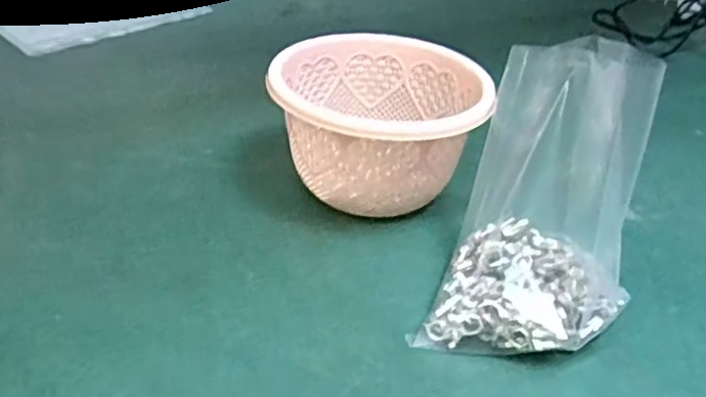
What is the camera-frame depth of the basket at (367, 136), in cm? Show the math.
Edges: (267, 93), (496, 94)
Physical size across the view ≈ 16.2 cm
Apparent size = √((496 − 267)² + (94 − 93)²) = 229 px
Focal length ≈ 660 px
Depth = focal length × physical size ÷ apparent size = 660 × 16.2 ÷ 229 = 46.7 cm
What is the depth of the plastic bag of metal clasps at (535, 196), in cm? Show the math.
Edges: (616, 40), (501, 355)
Physical size across the view ≈ 18.3 cm
Apparent size = √((616 − 501)² + (355 − 40)²) = 335 px
Depth = focal length × physical size ÷ apparent size = 660 × 18.3 ÷ 335 = 36.1 cm
